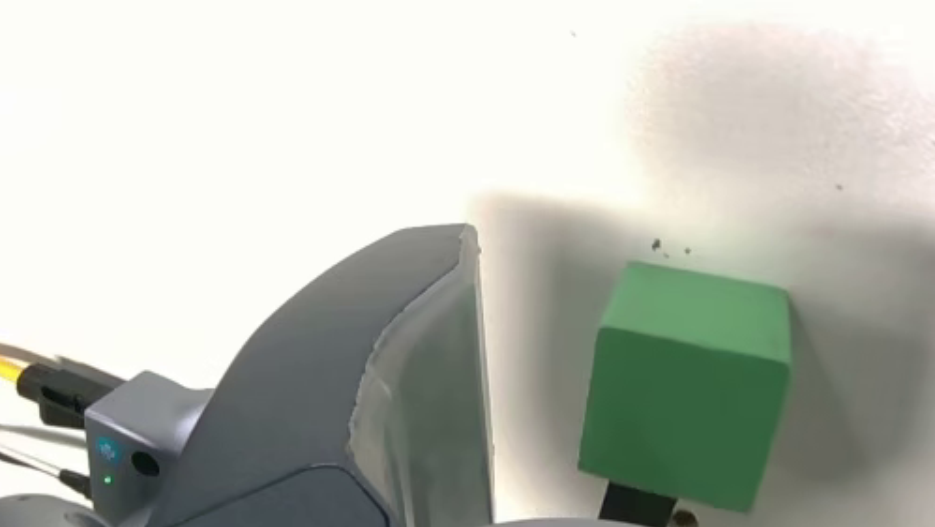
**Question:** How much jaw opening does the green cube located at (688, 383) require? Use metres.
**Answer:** ~0.039 metres

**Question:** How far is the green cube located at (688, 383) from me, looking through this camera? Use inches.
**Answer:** ~5.9 inches

